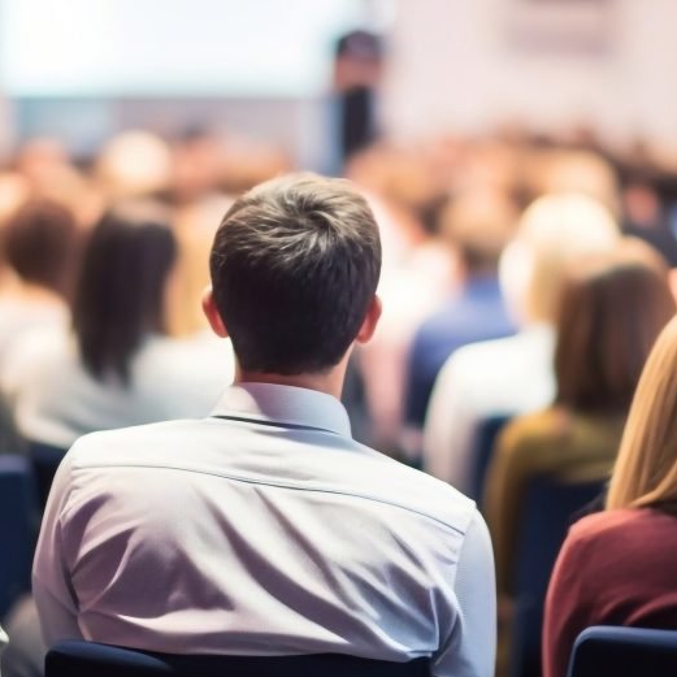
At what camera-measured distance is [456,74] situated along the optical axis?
13.5 meters

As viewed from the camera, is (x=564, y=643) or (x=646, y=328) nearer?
(x=564, y=643)

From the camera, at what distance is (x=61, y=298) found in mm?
4307

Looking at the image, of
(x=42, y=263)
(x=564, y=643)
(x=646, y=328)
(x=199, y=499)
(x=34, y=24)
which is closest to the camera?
(x=199, y=499)

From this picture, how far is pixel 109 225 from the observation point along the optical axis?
140 inches

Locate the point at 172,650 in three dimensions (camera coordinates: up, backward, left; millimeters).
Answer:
(-357, -1749, 190)

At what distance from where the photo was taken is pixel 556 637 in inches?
83.6

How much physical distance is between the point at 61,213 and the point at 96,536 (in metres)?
2.49

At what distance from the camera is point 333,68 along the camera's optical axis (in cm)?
1238

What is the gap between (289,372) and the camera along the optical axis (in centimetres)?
189

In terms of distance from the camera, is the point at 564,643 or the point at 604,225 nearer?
the point at 564,643

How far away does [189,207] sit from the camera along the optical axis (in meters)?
5.62

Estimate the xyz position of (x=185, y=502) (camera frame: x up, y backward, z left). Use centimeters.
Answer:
(-19, -177, 18)

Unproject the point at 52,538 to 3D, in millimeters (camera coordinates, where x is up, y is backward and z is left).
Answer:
(-245, -1871, 351)

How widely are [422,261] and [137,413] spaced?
238cm

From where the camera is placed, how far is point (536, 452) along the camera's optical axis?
10.2ft

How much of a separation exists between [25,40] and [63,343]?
32.9 ft

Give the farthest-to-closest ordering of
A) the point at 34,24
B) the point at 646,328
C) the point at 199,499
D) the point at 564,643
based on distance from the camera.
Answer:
the point at 34,24 → the point at 646,328 → the point at 564,643 → the point at 199,499

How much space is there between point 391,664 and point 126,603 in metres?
0.34

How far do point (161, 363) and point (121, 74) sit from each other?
32.3 ft

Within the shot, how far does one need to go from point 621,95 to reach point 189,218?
351 inches

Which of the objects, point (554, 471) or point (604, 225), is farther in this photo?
point (604, 225)

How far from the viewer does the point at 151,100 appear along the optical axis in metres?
13.0
